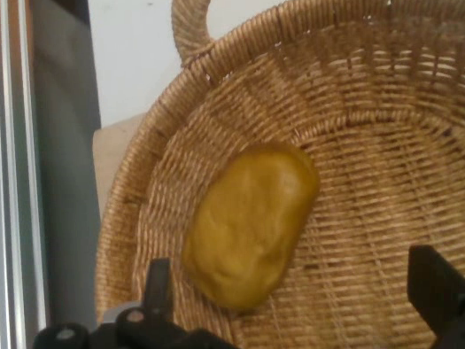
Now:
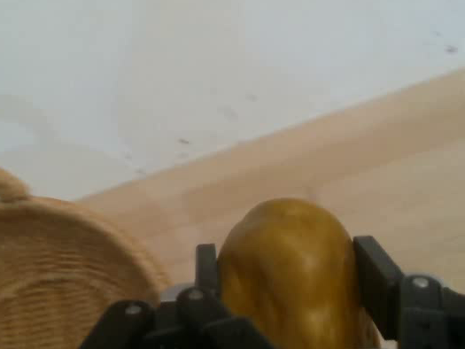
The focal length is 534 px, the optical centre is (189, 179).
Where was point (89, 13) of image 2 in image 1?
out of view
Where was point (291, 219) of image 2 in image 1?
out of view
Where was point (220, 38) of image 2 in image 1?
out of view
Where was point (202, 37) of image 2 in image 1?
out of view
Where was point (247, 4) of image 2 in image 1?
out of view
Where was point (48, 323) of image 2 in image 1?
[364, 170]
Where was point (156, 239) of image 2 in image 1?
out of view
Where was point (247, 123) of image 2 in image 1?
out of view
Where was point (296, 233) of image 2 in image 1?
out of view
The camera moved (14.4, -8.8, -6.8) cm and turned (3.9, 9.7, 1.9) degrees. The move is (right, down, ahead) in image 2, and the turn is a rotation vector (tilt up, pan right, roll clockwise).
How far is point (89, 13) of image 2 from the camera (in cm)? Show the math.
In image 1: out of view, so can't triangulate
Depth ≈ 44.1 cm
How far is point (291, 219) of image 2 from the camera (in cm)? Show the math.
In image 1: out of view, so can't triangulate
Depth ≈ 17.8 cm
